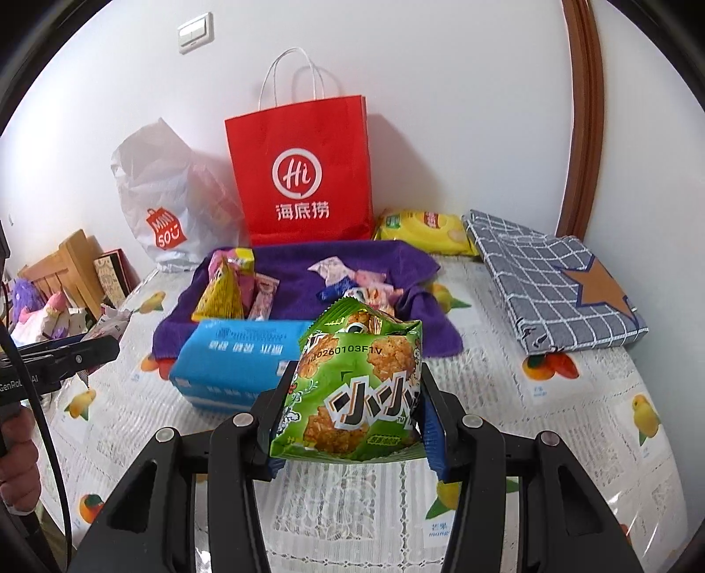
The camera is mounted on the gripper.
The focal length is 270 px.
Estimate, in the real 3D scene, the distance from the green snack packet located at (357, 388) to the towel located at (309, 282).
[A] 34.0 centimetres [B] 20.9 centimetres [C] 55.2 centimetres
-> A
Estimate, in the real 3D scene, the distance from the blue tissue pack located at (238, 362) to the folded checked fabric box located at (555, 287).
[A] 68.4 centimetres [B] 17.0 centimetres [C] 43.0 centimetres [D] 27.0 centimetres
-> C
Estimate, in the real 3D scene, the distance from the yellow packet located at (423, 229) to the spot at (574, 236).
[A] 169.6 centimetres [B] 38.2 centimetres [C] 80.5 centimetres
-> B
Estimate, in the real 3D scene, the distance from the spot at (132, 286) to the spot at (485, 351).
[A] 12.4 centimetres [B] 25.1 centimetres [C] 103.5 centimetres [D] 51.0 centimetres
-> C
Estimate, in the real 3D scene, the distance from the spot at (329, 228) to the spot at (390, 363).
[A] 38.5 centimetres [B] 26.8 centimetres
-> A
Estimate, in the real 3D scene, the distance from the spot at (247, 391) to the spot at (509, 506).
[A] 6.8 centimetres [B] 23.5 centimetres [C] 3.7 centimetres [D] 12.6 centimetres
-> B
